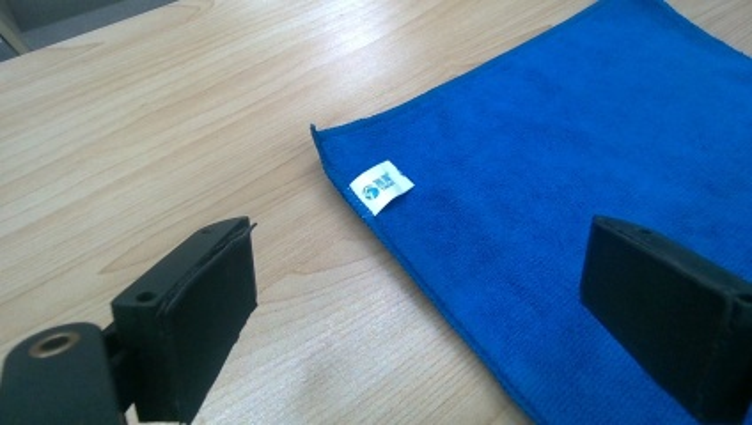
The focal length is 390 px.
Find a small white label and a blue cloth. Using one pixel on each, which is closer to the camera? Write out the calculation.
Small white label: at (380, 185), depth ≈ 19.6 cm
Blue cloth: at (596, 124), depth ≈ 23.4 cm
Depths: 19.6 < 23.4
Answer: small white label
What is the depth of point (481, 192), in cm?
20.7
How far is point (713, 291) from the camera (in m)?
0.064
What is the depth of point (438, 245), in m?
0.190
